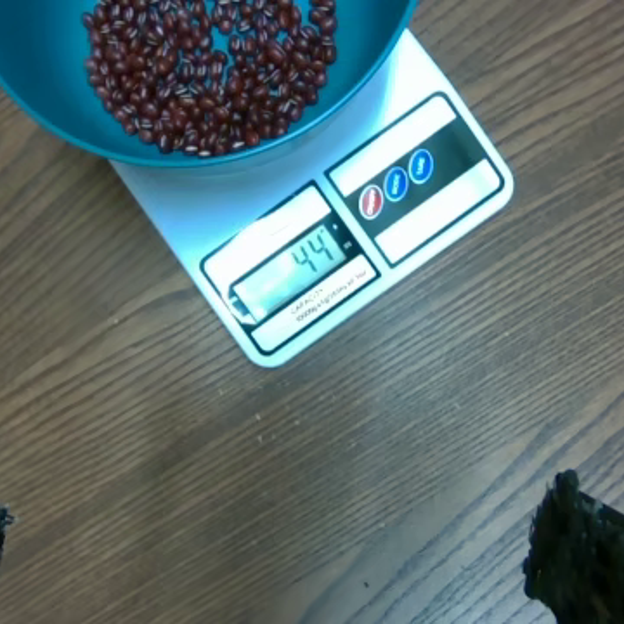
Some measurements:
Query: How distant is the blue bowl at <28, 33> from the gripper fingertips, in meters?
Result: The blue bowl at <28, 33> is located 0.219 meters from the end effector's fingertips.
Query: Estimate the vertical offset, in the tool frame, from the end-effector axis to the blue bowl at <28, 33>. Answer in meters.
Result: The up/down offset of the blue bowl at <28, 33> from the tool axis, in the gripper frame, is 0.074 meters up.
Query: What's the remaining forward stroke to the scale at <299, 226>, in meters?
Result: Along where the gripper points, the separation between its tips and the scale at <299, 226> is 0.185 meters.
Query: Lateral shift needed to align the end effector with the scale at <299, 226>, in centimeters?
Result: In the left-right direction, the scale at <299, 226> is displaced from the claw by 1.1 centimeters to the right.
